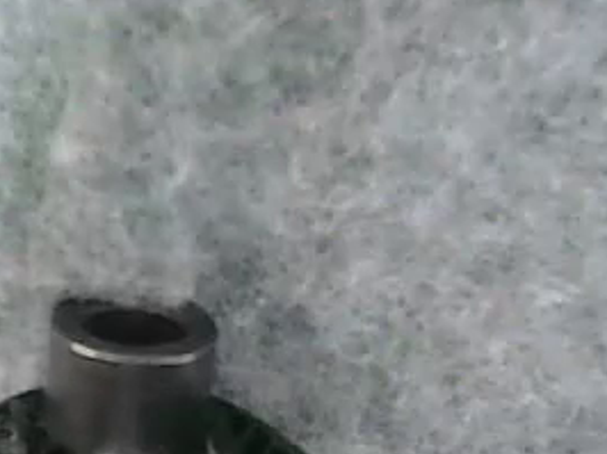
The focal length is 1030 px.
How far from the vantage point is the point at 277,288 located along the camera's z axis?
11.8 centimetres

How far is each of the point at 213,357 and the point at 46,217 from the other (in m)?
0.025

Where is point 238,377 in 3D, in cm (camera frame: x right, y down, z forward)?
(-0.8, 1.8, 12.1)

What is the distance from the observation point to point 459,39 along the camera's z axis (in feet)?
0.361

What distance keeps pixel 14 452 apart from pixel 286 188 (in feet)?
0.134

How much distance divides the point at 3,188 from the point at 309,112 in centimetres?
3.5

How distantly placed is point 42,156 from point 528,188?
0.053m

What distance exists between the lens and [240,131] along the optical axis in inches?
4.39

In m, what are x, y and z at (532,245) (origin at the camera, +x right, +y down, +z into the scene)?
(0.025, 0.002, 0.118)

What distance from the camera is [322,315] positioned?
0.392 ft

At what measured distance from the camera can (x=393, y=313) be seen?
12.0 centimetres

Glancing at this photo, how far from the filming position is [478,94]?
0.112 meters

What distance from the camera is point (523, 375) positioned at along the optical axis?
12.4 centimetres

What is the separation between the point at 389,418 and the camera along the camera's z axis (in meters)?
0.124

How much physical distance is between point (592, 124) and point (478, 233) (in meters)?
0.016

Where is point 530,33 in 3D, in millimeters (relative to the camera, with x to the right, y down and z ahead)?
(23, -20, 111)

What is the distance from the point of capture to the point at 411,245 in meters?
0.117

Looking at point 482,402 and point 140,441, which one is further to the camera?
point 482,402
